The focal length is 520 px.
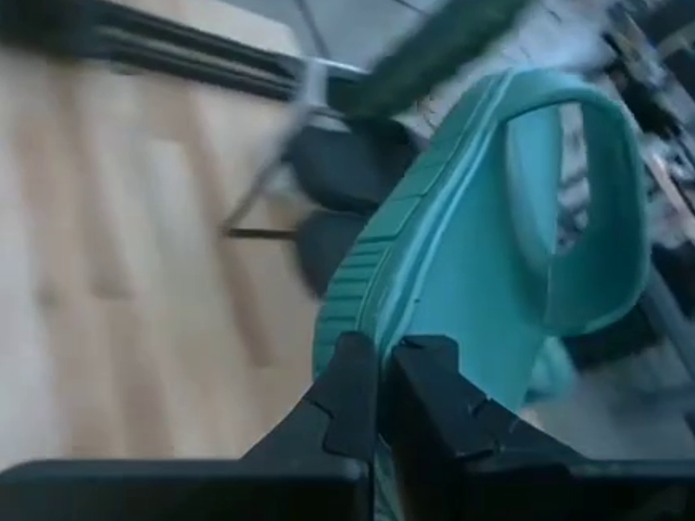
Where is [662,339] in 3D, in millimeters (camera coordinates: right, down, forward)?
(1596, 402, 2679)

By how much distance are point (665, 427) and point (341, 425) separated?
156.18 inches

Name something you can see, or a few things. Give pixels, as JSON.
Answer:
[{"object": "teal slide", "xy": [488, 246]}]

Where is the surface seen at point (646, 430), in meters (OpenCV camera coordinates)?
(1.767, 1.008, 3.117)

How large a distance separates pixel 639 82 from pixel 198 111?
3067 millimetres

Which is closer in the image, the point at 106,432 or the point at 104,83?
the point at 106,432

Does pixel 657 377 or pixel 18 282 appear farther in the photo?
pixel 657 377

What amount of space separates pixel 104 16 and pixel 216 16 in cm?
19.1

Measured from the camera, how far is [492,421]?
0.07 meters

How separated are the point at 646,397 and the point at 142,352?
324.8cm

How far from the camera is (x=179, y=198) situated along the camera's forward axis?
0.55m

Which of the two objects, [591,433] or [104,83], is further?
[591,433]

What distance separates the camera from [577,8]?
3.48 meters

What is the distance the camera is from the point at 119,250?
469 mm

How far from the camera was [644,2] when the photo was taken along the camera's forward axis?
117.64 inches

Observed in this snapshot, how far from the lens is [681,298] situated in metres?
3.08

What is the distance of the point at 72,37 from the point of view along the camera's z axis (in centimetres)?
51.7

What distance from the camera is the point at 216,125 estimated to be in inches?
25.21
